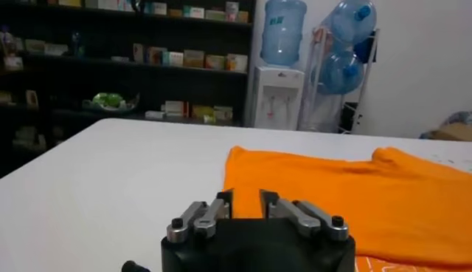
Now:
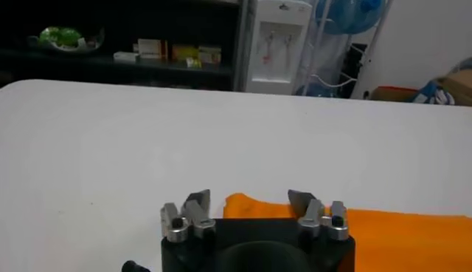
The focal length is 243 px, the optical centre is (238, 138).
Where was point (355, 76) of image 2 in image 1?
[349, 129]
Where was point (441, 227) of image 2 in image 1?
[339, 185]
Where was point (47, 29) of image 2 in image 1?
[98, 95]
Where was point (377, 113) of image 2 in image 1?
[329, 139]
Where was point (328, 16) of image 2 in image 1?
[319, 81]
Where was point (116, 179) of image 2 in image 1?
[163, 160]
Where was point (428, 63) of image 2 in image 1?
[419, 118]
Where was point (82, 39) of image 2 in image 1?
[123, 101]
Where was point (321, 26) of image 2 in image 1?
[314, 88]
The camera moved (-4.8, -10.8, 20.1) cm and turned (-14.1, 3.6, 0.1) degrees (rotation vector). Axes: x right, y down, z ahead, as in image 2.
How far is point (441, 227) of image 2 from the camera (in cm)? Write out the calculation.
In image 1: (339, 185)
Lens distortion: small
Without the rotation = (339, 185) rotated by (14.1, -3.6, -0.1) degrees = (320, 124)
Disparity in x = 320 - 441 = -121 px
Pixels from centre = 320 - 238 = 82 px
Depth = (focal length * move right - pixels from centre * move ahead) / disparity = (243 * (-4.8) - 82 * 20.1) / (-121) = (-1166.4 - 1648.2) / (-121) = -2814.6 / (-121) = 23.3 cm
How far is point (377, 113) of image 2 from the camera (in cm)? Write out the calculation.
In image 1: (329, 139)
Lens distortion: small
Without the rotation = (329, 139) rotated by (14.1, -3.6, -0.1) degrees = (314, 78)
Disparity in x = 314 - 377 = -63 px
Pixels from centre = 314 - 238 = 76 px
Depth = (focal length * move right - pixels from centre * move ahead) / disparity = (243 * (-4.8) - 76 * 20.1) / (-63) = (-1166.4 - 1527.6) / (-63) = -2694 / (-63) = 42.8 cm
